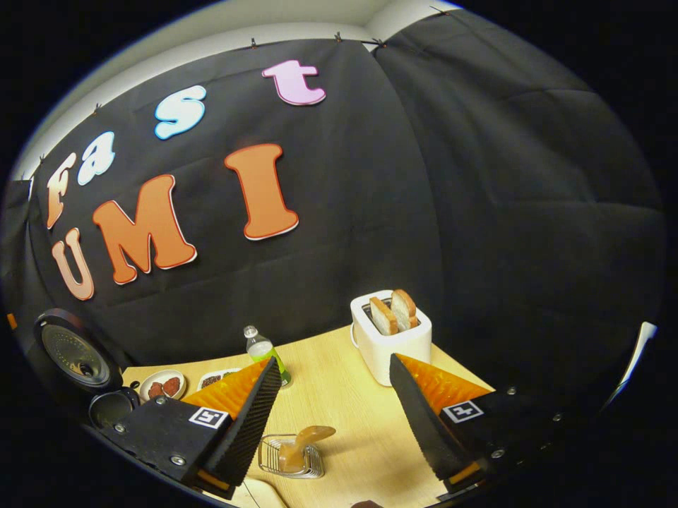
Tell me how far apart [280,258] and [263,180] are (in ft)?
0.866

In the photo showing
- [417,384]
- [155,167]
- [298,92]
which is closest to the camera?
[417,384]

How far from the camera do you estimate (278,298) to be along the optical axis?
0.664m

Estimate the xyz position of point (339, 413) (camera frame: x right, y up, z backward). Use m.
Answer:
(0.005, -0.359, -0.339)

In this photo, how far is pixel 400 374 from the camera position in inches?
4.50

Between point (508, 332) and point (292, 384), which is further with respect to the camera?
point (508, 332)

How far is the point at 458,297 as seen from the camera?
727 mm

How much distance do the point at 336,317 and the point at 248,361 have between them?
337 millimetres

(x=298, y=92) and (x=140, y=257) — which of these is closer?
(x=140, y=257)

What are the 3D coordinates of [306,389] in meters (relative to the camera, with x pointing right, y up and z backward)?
(-0.071, -0.357, -0.432)

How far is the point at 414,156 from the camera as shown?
0.687 metres

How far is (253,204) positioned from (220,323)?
1.443 feet

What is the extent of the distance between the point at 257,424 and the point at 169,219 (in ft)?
2.139

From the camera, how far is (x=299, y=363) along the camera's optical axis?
0.541 metres

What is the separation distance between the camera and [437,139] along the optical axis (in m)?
0.611

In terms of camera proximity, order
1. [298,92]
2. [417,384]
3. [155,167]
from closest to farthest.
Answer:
1. [417,384]
2. [155,167]
3. [298,92]

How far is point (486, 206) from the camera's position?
0.554 meters

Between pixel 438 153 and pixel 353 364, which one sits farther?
pixel 438 153

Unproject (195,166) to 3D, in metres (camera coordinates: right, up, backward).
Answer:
(-0.404, 0.290, -0.501)

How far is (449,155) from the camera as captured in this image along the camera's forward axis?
59.8 centimetres

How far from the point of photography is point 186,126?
456mm

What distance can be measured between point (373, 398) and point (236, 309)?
493 millimetres

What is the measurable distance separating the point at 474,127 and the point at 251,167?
2.223 feet
